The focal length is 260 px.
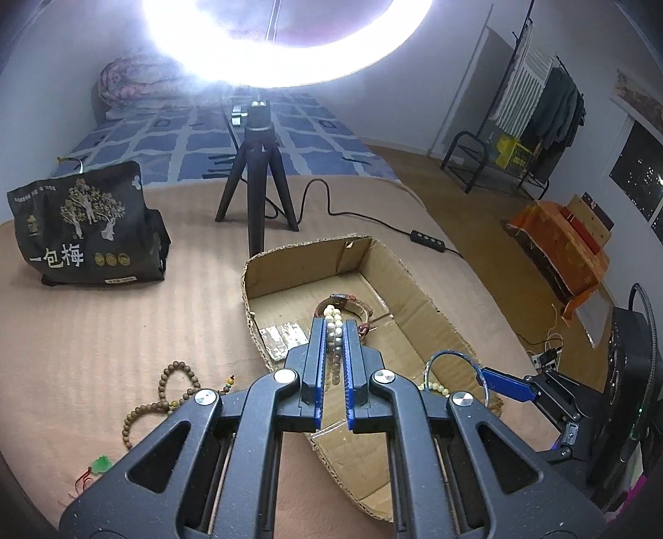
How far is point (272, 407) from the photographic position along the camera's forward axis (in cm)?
6.1

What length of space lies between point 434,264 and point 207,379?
1.215 feet

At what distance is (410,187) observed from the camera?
4.551ft

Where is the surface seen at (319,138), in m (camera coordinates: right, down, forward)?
(-0.039, -0.373, 0.710)

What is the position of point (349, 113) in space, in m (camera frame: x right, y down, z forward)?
(0.115, -0.970, 1.467)

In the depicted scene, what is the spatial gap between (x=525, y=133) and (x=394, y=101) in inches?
48.87

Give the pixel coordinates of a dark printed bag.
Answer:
(89, 226)

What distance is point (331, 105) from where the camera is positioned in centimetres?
138.6

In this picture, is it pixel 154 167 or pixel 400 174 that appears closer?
pixel 154 167

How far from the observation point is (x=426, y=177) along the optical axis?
1555 mm

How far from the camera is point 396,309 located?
0.30 m

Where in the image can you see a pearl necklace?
(334, 332)

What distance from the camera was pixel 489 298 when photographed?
391 millimetres

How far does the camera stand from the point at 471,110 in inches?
64.89

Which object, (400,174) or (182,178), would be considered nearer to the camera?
(182,178)

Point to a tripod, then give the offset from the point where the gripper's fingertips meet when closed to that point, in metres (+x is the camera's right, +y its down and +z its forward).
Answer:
(257,187), offset (-0.078, -0.113, 0.123)

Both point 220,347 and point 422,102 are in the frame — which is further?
point 422,102

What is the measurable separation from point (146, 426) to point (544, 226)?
1.78 metres

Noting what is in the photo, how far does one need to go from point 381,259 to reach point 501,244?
1329 millimetres

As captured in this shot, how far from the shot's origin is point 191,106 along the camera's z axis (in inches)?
28.40
